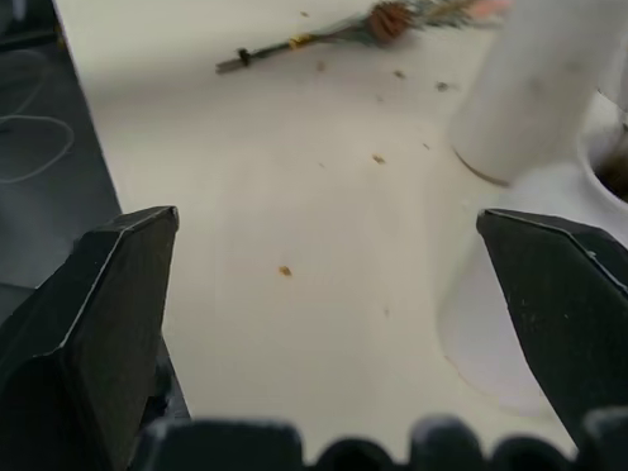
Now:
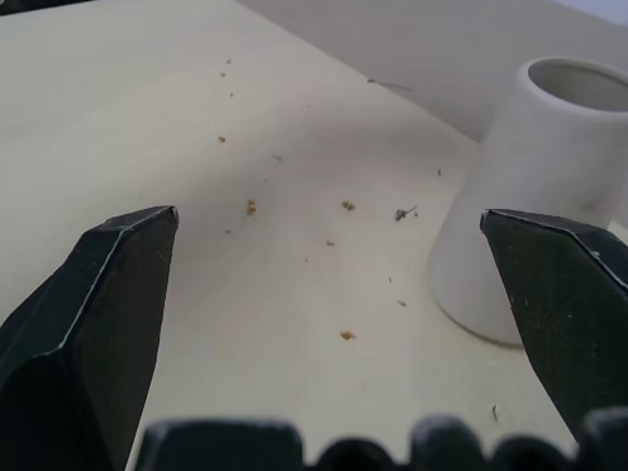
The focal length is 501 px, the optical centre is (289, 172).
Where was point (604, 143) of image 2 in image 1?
[598, 18]
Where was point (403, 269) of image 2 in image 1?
[435, 127]
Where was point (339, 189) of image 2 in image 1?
[395, 63]
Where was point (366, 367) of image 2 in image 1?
[389, 186]
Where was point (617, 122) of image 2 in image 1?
[610, 0]
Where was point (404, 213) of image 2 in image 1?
[444, 85]
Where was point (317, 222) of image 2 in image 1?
[371, 85]
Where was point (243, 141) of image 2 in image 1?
[320, 16]
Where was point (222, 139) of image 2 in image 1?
[302, 13]
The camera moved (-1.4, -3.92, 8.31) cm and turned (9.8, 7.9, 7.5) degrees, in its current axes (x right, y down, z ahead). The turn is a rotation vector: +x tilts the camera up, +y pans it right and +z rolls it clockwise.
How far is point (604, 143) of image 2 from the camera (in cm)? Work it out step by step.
Match in image 1: (598, 18)
Lens distortion: small
Without the rotation = (598, 18) rotated by (-9.8, -7.9, -7.5) degrees = (485, 85)
Disparity in x = 485 - 604 = -119 px
Pixels from centre = 485 - 289 = 196 px
Depth = (focal length * move right - pixels from centre * move ahead) / disparity = (501 * (-1.4) - 196 * 8.31) / (-119) = (-701.4 - 1628.76) / (-119) = -2330.16 / (-119) = 19.6 cm
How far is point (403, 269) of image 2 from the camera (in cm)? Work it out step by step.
Match in image 1: (435, 127)
Lens distortion: small
Without the rotation = (435, 127) rotated by (-9.8, -7.9, -7.5) degrees = (361, 199)
Disparity in y = 199 - 269 = -70 px
Pixels from centre = 199 - 172 = 27 px
Depth = (focal length * move down - pixels from centre * move ahead) / disparity = (501 * (-3.92) - 27 * 8.31) / (-70) = (-1963.92 - 224.37) / (-70) = -2188.29 / (-70) = 31.3 cm
